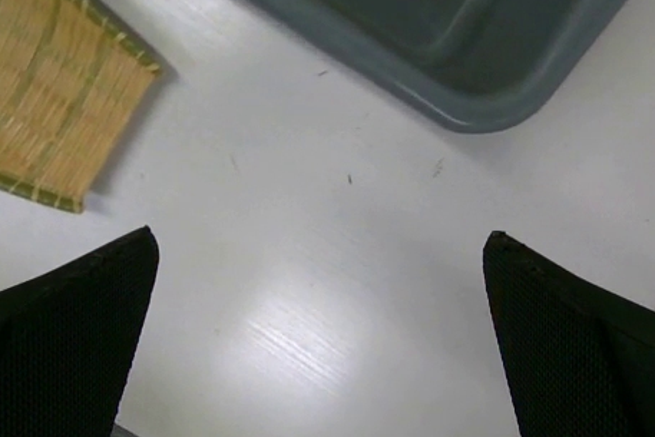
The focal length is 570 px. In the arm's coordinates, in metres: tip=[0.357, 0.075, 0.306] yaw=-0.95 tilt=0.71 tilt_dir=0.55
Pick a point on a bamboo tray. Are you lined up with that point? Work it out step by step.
Bamboo tray: pixel (7, 80)
Spot straight below the gripper: (313, 134)
Offset right in the picture ~ -0.224 m
Offset up in the picture ~ 0.041 m
Picture right, in the arm's axes = (cos(yaw), sin(yaw)) = (cos(-0.95), sin(-0.95)) = (0.582, -0.813)
Picture up, in the arm's axes = (-sin(yaw), cos(yaw)) = (0.813, 0.582)
Move = offset right * picture right + offset up * picture up = -0.224 * (0.582, -0.813) + 0.041 * (0.813, 0.582) = (-0.097, 0.206) m
Goal = tip + move = (0.357, 0.075) + (-0.097, 0.206) = (0.260, 0.281) m
Distance to move = sqrt((-0.097)**2 + 0.206**2) = 0.228 m
Lined up (within 0.02 m)? 0.228 >= 0.02, so no
